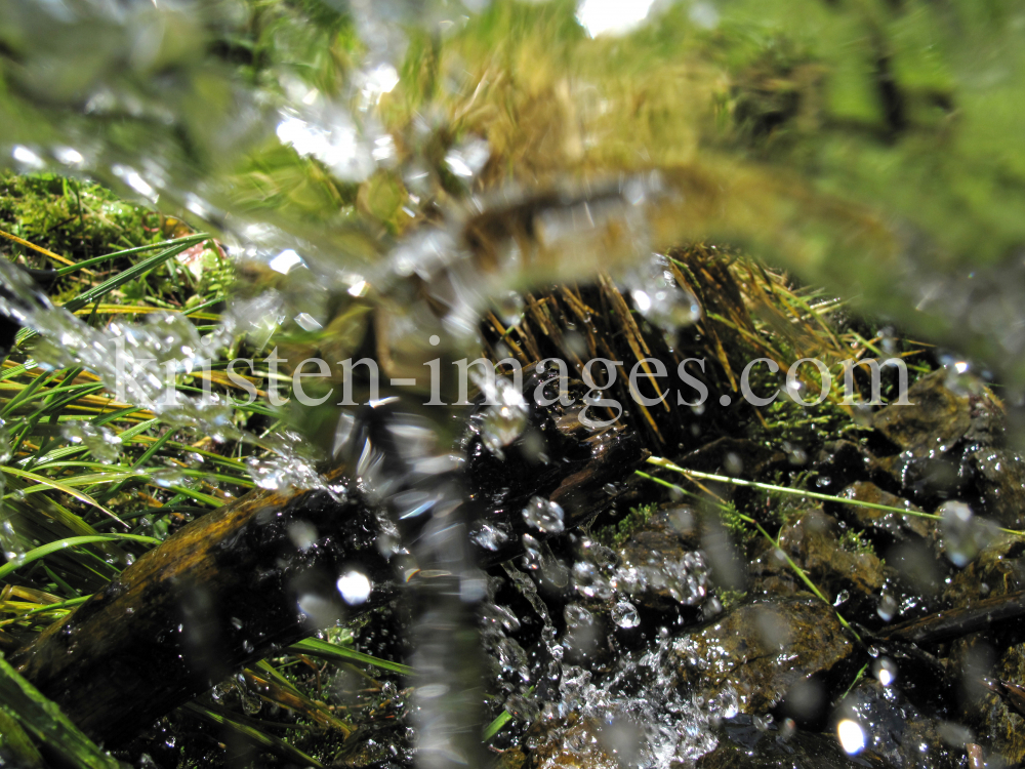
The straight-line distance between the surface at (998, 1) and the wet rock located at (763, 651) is 15 in.
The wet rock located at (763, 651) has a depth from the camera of 19 in.
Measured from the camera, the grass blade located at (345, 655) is 17 in away.
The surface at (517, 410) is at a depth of 15 in.
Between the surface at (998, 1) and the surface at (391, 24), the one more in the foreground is the surface at (998, 1).
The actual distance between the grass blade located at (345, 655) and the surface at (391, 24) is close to 14 in.
